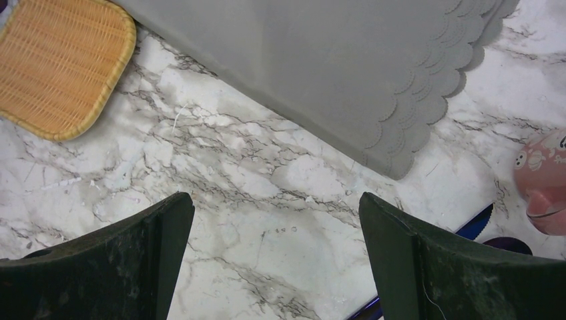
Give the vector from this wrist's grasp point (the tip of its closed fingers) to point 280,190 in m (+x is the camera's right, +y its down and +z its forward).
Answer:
(0.001, 0.014, 0.183)

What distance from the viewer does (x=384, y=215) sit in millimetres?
111

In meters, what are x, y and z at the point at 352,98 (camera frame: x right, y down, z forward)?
(0.075, -0.071, 0.323)

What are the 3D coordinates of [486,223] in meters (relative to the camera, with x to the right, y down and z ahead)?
(0.208, 0.064, 0.296)

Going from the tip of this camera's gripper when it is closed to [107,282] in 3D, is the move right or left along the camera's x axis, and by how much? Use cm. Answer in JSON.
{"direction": "left", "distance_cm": 4.4}

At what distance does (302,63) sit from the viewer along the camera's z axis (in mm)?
335

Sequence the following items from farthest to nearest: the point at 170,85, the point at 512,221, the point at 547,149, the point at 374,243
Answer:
the point at 170,85, the point at 512,221, the point at 547,149, the point at 374,243

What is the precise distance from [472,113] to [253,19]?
0.906ft

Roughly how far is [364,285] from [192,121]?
0.28 metres

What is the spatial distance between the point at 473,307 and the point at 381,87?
0.29 metres

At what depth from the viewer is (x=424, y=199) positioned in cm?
30.9

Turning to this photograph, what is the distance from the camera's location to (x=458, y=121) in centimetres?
31.6

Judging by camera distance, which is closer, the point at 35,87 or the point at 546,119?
the point at 546,119

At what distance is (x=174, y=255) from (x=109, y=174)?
30.0 centimetres

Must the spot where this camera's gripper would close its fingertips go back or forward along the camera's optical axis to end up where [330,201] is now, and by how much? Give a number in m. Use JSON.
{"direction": "forward", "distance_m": 0.174}

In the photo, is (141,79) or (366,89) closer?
(366,89)

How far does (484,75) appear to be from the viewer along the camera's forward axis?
32.0 cm

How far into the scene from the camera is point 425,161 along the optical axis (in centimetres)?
31.5

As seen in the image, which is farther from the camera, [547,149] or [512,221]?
[512,221]

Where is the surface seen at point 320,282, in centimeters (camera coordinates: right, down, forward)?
(3.9, 13.0, 31.1)

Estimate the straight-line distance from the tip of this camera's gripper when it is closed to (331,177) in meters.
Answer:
0.19

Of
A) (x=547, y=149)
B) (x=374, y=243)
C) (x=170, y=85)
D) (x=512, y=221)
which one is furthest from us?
(x=170, y=85)

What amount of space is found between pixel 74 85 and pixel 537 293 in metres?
0.49

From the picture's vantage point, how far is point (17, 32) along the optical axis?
0.40 metres

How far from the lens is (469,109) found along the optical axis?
316 mm

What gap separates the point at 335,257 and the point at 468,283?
0.869ft

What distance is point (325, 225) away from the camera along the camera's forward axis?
32.0 centimetres
